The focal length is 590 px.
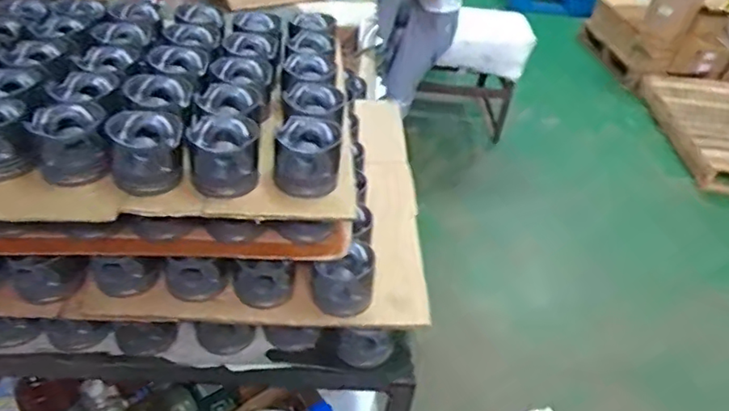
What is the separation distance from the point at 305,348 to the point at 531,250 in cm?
162.5

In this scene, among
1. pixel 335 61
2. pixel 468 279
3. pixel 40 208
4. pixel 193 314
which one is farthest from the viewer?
pixel 468 279

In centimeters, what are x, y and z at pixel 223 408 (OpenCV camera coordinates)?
(-27.3, 39.3, 114.5)

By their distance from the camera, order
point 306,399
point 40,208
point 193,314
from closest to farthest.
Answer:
point 40,208, point 193,314, point 306,399

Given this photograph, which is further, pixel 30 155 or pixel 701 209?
pixel 701 209

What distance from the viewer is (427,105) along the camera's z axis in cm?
292.5

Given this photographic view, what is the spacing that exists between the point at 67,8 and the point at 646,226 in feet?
7.311

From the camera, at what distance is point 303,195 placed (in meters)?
0.783

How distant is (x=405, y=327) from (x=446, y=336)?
1.494 metres

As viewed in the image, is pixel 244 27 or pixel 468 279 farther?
pixel 468 279

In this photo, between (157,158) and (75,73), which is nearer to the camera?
(157,158)

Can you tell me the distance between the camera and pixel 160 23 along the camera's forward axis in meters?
1.004

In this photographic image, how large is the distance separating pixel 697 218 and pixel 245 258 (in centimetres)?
229.7

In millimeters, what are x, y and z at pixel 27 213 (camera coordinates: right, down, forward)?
(-396, 9, 696)

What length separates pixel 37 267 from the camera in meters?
0.791

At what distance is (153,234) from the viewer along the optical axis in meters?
0.801

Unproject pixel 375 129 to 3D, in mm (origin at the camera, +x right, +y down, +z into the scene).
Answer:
(22, -156, 1212)

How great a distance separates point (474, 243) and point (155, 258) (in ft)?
5.635

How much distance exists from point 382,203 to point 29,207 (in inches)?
22.22

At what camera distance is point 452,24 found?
8.363 feet

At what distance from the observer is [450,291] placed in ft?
7.614

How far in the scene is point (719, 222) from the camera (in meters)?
2.481

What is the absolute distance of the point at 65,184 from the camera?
2.466 feet
